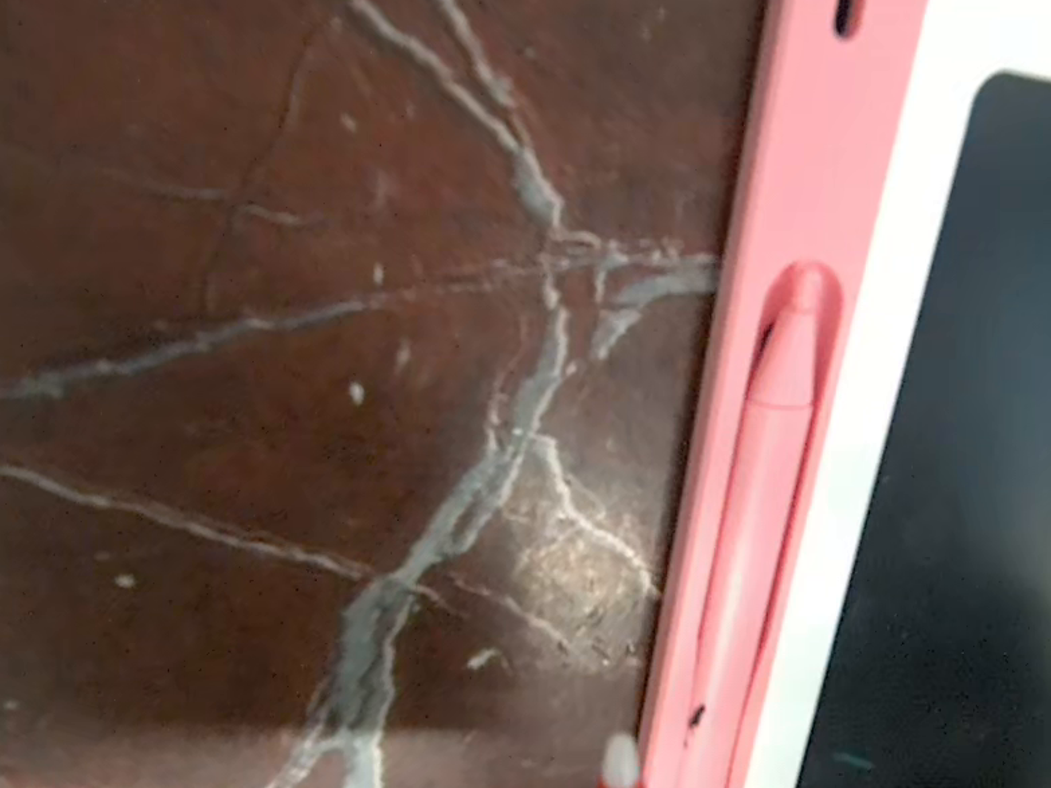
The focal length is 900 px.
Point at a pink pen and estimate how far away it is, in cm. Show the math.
Position in the image: (779, 410)
Endpoints: (702, 773), (808, 263)
Size in pixels = sqrt((808 - 702)^2 + (773 - 263)^2) = 521 px
True size: about 6.6 cm
Distance from the camera = focal length * true size / size in pixels = 900 * 6.6 / 521 = 11.4 cm
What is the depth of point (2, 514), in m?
0.092
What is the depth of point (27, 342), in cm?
8.6
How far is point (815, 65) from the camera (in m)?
0.092
